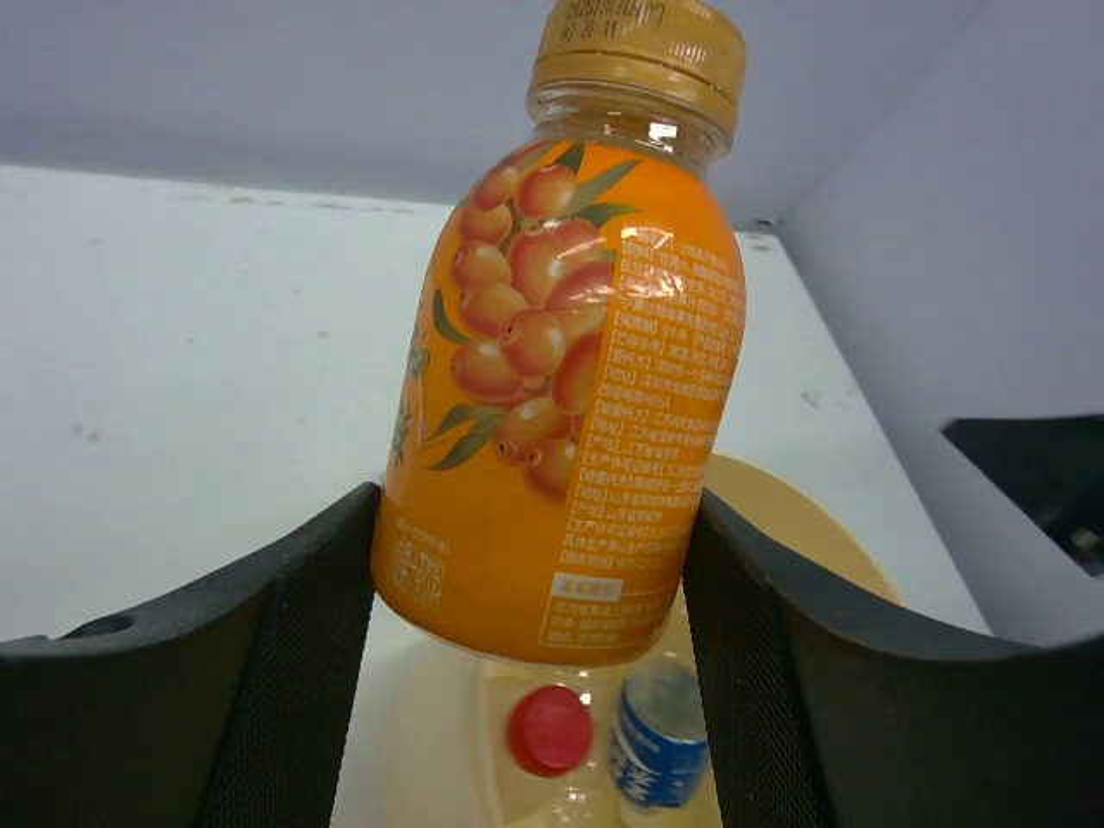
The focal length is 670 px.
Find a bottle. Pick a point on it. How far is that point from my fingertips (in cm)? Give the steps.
Where the fingertips would meet: at (525, 530), depth ≈ 14.8 cm
Bottle: at (577, 337), depth ≈ 10.4 cm
Ahead = object depth − fingertip depth = 10.4 − 14.8 = -4.4 cm
Right of the fingertips ≈ 1.0 cm
Down from the fingertips ≈ -3.7 cm
Total distance = √(ahead² + right² + down²) = √((-4.4)² + 1.0² + (-3.7)²) = 5.8 cm
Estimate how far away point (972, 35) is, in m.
0.74
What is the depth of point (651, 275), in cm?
10.6
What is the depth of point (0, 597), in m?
0.38
